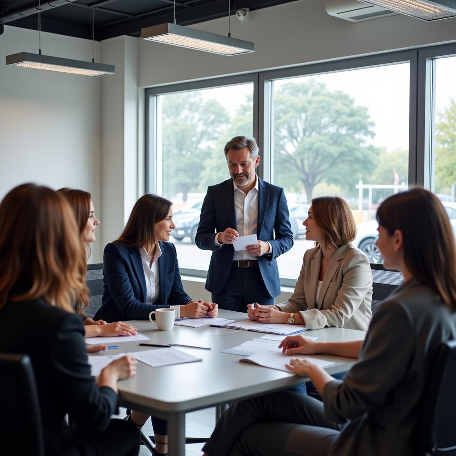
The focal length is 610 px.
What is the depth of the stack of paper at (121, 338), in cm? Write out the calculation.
Edge pixels: (85, 341), (147, 336)
Real size ≈ 25.1 cm
Size in the image = √((147 - 85)² + (341 - 336)²) = 62 px
Depth = focal length · real size / size in the image = 610 · 25.1 / 62 = 247.0 cm
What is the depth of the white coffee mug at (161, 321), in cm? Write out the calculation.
Edge pixels: (148, 317), (175, 317)
Real size ≈ 11.5 cm
Size in the image = 175 - 148 = 27 px
Depth = focal length · real size / size in the image = 610 · 11.5 / 27 = 259.8 cm
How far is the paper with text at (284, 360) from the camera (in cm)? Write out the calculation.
Edge pixels: (239, 360), (334, 362)
Real size ≈ 33.1 cm
Size in the image = √((334 - 239)² + (362 - 360)²) = 95 px
Depth = focal length · real size / size in the image = 610 · 33.1 / 95 = 212.5 cm
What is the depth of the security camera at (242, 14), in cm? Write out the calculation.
Edge pixels: (235, 13), (248, 13)
Real size ≈ 11.3 cm
Size in the image = 248 - 235 = 13 px
Depth = focal length · real size / size in the image = 610 · 11.3 / 13 = 530.2 cm
